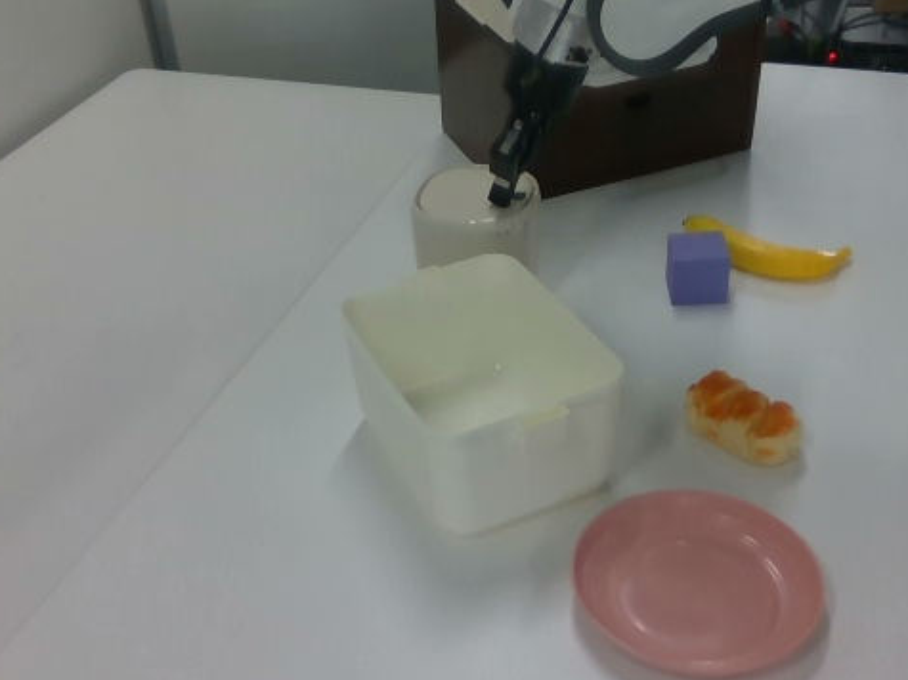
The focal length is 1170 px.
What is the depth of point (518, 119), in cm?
111.3
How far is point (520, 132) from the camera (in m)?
1.118
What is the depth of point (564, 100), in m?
1.100
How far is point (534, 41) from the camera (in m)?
1.060
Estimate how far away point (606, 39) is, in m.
0.940
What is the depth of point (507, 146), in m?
1.113
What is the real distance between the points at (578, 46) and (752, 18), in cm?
19.4
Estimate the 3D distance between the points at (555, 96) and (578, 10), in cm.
8.9
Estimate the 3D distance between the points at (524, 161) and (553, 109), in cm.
7.1
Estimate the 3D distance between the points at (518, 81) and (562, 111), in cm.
5.2
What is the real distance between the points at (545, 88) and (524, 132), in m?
0.048
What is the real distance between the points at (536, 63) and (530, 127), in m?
0.063
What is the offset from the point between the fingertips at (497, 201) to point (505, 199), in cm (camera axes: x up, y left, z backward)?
0.0, -0.7, 1.3
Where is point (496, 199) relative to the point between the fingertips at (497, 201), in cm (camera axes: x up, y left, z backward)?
0.0, 0.3, 1.6
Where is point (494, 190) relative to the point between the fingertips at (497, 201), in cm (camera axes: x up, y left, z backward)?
0.9, 0.5, 2.1
